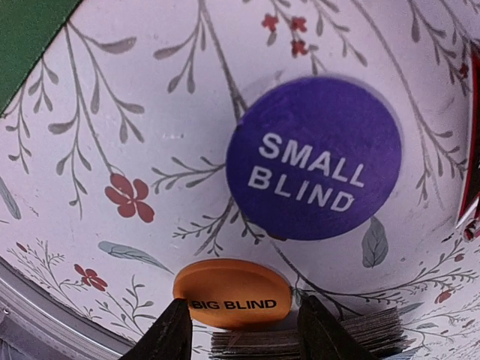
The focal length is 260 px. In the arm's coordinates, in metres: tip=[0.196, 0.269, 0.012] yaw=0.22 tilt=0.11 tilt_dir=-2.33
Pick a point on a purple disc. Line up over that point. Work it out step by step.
Purple disc: at (313, 155)
Spot straight below the gripper: (244, 305)
Offset right in the picture: about 0.019 m
Offset up in the picture: about 0.065 m
Picture right, in the arm's axes = (cos(yaw), sin(yaw)) = (cos(0.22), sin(0.22)) = (0.976, 0.218)
Picture up, in the arm's axes = (-sin(yaw), cos(yaw)) = (-0.218, 0.976)
Move = offset right * picture right + offset up * picture up = 0.019 * (0.976, 0.218) + 0.065 * (-0.218, 0.976) = (0.004, 0.068) m
Target = tip + move = (0.196, 0.269) + (0.004, 0.068) = (0.200, 0.337) m
Length of the move = sqrt(0.004^2 + 0.068^2) = 0.068 m
Already lined up (within 0.02 m)? 0.068 >= 0.02, so no
